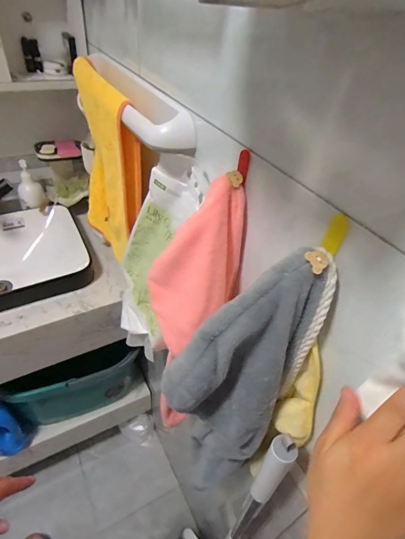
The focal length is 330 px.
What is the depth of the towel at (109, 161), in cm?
70.0
